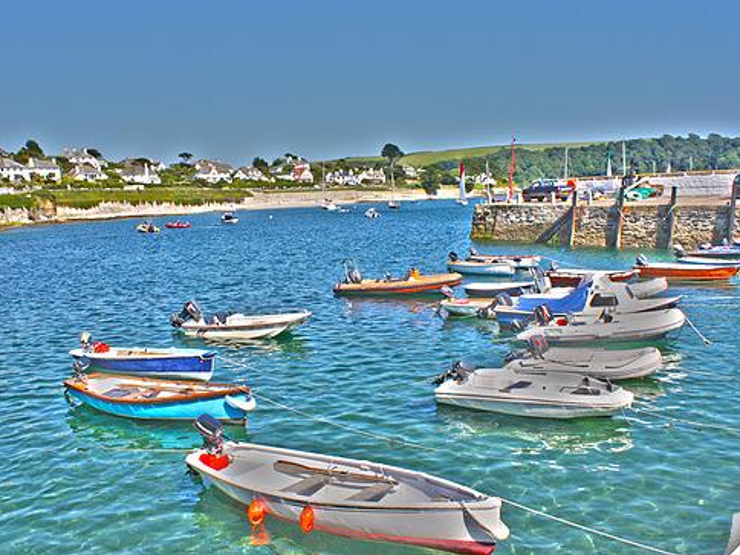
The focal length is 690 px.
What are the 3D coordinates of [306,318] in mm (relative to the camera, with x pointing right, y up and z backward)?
(-2992, -1941, -32568)

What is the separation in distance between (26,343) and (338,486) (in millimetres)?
23601

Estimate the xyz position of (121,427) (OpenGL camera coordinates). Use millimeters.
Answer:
(-7436, -4483, -20530)

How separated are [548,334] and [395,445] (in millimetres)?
11092

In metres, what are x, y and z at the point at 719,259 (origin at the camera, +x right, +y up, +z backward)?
(22.75, 1.19, -46.07)

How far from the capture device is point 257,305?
40889 millimetres

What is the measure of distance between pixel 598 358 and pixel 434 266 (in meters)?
34.4

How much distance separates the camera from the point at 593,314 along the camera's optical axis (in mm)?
29291

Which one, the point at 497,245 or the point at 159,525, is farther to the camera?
the point at 497,245

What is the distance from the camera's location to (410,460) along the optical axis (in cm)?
1750

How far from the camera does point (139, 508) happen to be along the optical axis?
50.8ft

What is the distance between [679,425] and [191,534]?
13.2 m

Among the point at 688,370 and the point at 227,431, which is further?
the point at 688,370

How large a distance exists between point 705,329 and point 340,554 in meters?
22.7

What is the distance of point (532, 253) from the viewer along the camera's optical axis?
60067 millimetres

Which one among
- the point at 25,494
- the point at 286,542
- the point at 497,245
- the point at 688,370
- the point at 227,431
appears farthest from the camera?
the point at 497,245

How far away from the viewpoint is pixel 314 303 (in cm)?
4066

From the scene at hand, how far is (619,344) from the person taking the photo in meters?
27.9

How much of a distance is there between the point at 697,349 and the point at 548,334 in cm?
570

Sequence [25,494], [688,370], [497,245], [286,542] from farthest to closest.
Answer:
[497,245]
[688,370]
[25,494]
[286,542]

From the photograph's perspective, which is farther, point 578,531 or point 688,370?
point 688,370

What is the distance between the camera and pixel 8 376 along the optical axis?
26380 mm

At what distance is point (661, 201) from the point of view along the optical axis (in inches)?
2356
